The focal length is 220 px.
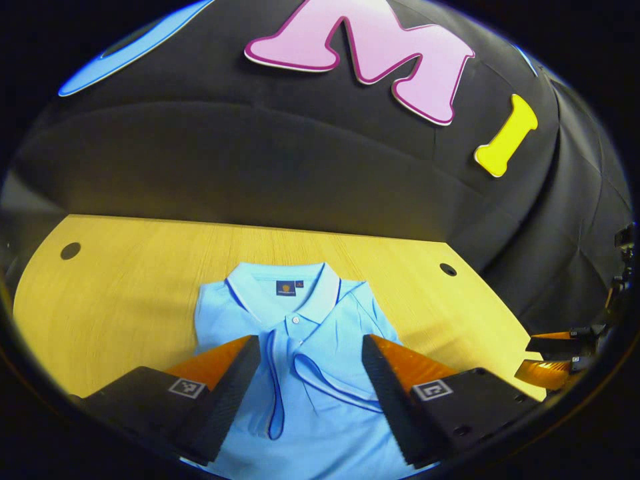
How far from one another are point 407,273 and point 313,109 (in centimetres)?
35.8

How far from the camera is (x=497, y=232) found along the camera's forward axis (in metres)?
0.53

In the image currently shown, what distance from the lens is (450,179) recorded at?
36.8 centimetres

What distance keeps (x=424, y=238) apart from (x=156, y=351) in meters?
0.60

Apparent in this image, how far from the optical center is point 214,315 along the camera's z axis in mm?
204

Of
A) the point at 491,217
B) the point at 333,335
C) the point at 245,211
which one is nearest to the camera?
the point at 333,335

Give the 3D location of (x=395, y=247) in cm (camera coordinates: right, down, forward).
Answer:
(17.1, 1.9, 46.1)

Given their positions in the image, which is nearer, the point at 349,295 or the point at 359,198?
the point at 349,295

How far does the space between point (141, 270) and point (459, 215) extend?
0.67 meters

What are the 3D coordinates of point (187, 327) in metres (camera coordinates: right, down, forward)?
(-0.147, 0.110, 0.184)

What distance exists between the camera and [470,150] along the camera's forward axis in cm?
31.6

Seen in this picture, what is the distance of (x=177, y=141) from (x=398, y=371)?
0.35m

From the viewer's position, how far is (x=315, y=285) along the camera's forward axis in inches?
11.47

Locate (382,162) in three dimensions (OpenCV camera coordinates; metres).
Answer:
(0.102, -0.144, 0.318)

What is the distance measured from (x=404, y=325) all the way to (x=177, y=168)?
422 mm

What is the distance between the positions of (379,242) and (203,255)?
35.3cm

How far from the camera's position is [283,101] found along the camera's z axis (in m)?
0.21

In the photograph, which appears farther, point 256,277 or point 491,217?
point 491,217

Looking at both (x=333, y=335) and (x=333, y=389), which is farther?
(x=333, y=335)

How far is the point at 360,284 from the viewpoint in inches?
12.63

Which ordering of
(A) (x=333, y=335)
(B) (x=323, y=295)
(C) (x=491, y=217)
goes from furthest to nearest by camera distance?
(C) (x=491, y=217)
(B) (x=323, y=295)
(A) (x=333, y=335)

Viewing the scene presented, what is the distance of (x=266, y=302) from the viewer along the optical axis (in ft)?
0.80

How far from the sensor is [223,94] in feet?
0.60
